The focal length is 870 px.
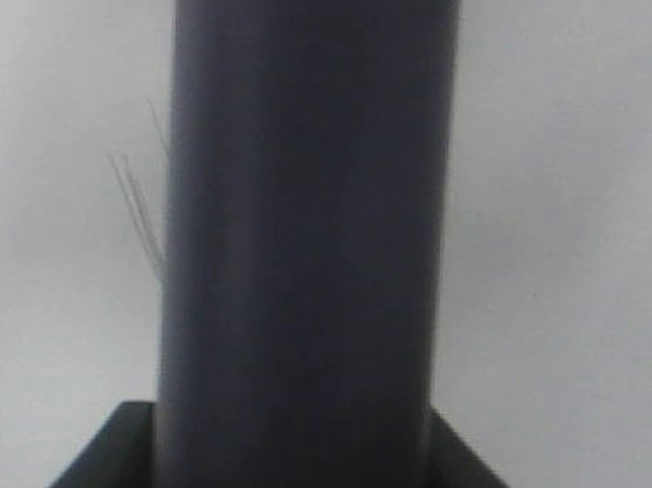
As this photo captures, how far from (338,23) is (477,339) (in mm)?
196

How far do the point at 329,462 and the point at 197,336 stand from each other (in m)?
0.02

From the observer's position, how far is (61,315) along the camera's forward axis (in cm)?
22.6

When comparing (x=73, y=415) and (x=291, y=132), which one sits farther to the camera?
(x=73, y=415)

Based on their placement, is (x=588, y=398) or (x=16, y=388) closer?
(x=16, y=388)

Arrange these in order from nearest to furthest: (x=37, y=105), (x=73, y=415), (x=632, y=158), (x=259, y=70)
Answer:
1. (x=259, y=70)
2. (x=37, y=105)
3. (x=73, y=415)
4. (x=632, y=158)

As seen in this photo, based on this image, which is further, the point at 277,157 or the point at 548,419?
the point at 548,419

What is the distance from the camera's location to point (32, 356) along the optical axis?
0.743ft

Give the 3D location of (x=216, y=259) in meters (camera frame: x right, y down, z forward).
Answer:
(-0.011, 0.002, 0.084)

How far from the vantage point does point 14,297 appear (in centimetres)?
22.1

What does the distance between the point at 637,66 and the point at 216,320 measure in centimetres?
20.6

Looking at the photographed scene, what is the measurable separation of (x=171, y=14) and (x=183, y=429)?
149 mm

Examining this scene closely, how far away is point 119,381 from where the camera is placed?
0.24 metres

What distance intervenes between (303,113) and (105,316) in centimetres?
16.1

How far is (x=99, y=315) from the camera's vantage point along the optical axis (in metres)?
0.23

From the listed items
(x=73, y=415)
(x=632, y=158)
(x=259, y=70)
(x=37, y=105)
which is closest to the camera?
(x=259, y=70)

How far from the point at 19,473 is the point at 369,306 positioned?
7.16 inches

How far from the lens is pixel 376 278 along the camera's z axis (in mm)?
86

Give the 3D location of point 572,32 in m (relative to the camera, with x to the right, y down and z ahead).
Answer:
(0.068, -0.059, 0.247)

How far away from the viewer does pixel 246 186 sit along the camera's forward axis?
0.273 ft

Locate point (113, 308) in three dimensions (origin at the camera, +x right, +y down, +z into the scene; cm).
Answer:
(-5.7, 1.7, 23.0)

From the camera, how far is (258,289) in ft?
0.27

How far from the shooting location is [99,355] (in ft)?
0.76
